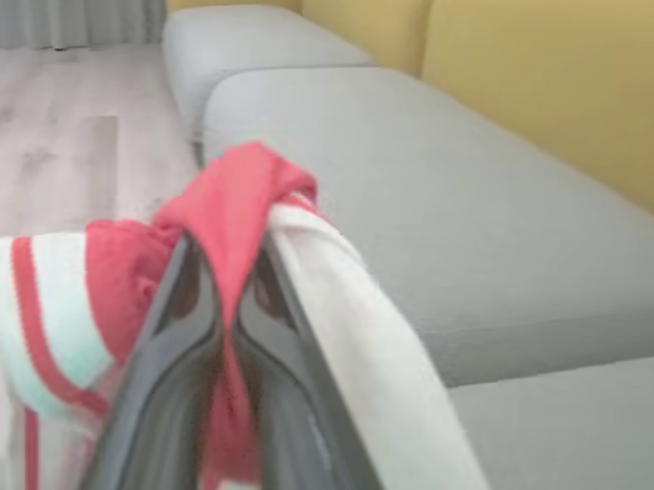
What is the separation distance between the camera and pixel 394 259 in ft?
2.543

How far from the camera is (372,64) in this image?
173.6cm

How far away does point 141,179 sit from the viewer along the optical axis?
1740 millimetres

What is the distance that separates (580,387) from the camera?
0.582 m

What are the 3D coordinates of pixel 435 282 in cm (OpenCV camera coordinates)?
(12.3, 4.3, 74.4)

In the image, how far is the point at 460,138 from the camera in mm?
1148

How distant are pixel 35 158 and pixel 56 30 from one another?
1.719 m

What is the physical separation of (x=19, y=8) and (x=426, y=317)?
3278 millimetres

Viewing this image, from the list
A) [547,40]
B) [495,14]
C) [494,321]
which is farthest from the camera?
[495,14]

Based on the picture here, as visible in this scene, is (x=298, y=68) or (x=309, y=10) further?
(x=309, y=10)

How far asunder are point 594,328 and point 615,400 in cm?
20.5

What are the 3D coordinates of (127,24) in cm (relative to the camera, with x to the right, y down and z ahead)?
(-114.5, -128.1, 328.1)

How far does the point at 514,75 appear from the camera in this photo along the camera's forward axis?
133.0 centimetres

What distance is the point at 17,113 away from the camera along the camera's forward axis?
216.3 cm

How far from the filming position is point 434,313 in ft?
2.328

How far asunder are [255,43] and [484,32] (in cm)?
69.6

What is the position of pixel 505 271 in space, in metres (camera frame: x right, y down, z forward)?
(0.210, 0.030, 0.776)

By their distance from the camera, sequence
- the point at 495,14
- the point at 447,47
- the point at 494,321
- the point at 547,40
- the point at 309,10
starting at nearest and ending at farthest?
the point at 494,321 → the point at 547,40 → the point at 495,14 → the point at 447,47 → the point at 309,10

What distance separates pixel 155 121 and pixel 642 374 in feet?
6.279

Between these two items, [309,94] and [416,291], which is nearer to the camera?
[416,291]

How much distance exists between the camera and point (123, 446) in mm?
63

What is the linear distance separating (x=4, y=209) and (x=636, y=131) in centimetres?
143.9

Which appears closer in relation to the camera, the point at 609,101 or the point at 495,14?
the point at 609,101
